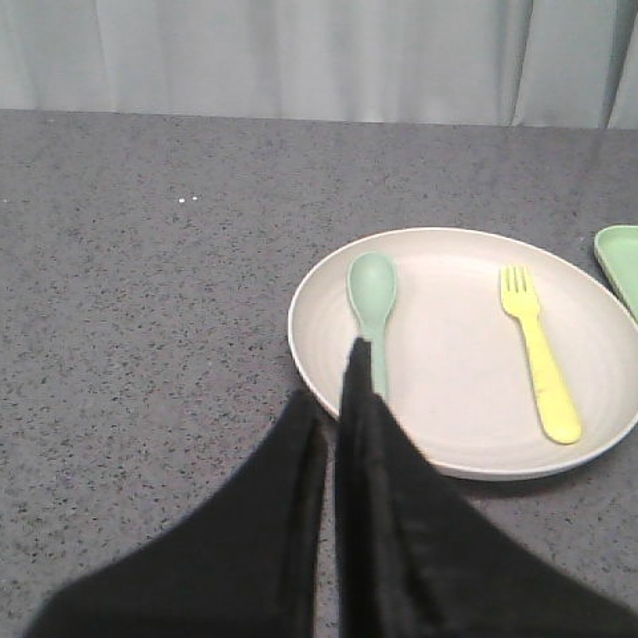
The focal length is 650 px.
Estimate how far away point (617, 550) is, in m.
0.329
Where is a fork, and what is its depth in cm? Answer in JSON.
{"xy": [557, 411], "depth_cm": 38.6}
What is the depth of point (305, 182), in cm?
61.6
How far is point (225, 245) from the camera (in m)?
0.529
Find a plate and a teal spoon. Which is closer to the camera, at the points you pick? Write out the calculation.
Plate: pixel (459, 395), depth: about 40.9 cm
Teal spoon: pixel (371, 279), depth: about 46.7 cm
Depths: 40.9 < 46.7
Closer: plate
